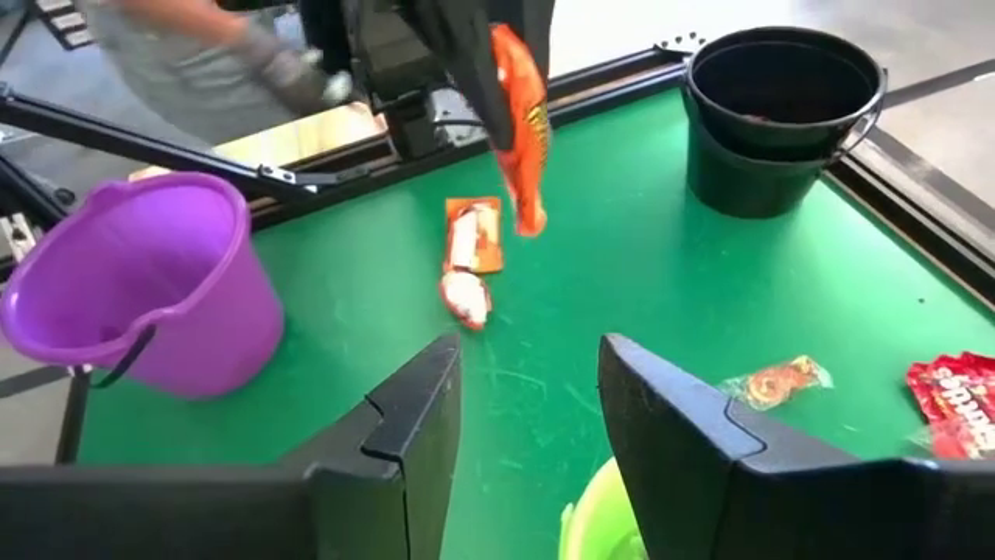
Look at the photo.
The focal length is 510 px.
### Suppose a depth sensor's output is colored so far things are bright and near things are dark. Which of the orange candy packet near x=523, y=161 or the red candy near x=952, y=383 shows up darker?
The orange candy packet.

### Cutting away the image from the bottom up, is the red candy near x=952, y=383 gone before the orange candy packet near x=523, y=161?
Yes.

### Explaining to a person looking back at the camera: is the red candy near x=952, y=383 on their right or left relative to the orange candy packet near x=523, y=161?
Left.

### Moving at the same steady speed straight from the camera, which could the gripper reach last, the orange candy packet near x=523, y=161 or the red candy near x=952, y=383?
The red candy.

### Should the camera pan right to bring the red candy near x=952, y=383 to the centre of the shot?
Yes.

